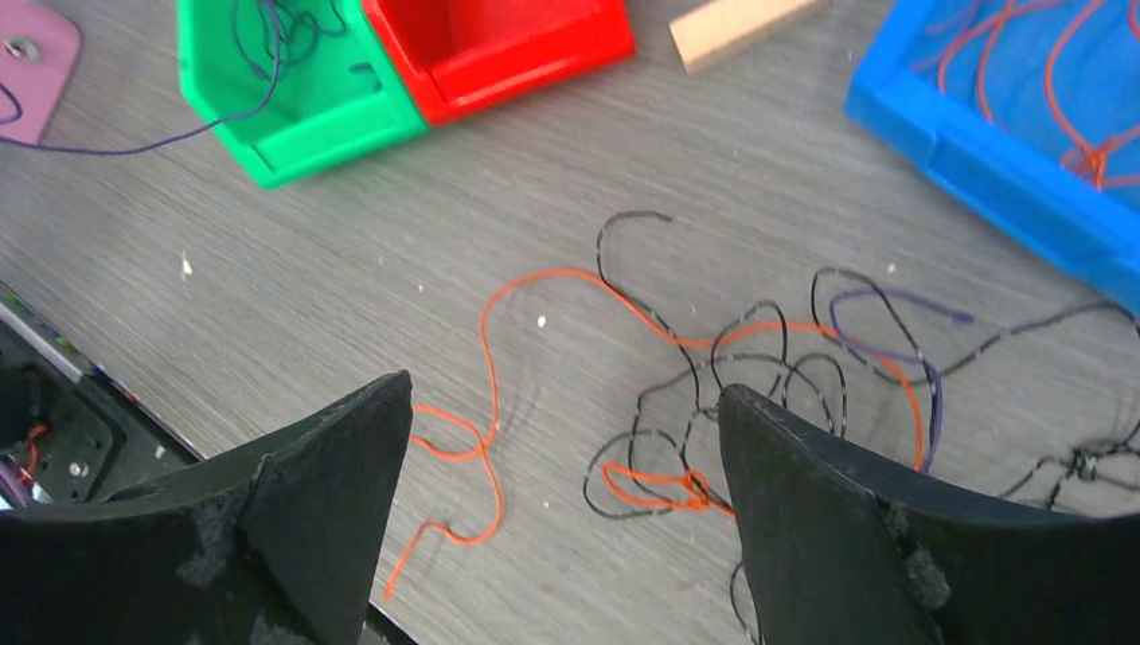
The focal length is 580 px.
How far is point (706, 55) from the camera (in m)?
0.295
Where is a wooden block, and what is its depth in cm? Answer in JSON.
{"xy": [734, 30], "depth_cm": 28.8}
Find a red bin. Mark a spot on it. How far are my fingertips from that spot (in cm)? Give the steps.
Where the fingertips would meet: pixel (561, 390), depth ≈ 14.9 cm
Red bin: pixel (484, 61), depth ≈ 29.9 cm
Ahead = object depth - fingertip depth = 29.9 - 14.9 = 15.0 cm
Right of the fingertips ≈ -4.3 cm
Down from the fingertips ≈ -15.3 cm
Total distance = √(ahead² + right² + down²) = √(15.0² + (-4.3)² + (-15.3)²) = 21.9 cm
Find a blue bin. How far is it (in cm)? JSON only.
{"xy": [1003, 164], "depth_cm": 20.9}
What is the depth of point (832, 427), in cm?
26.6
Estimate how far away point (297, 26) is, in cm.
39.9
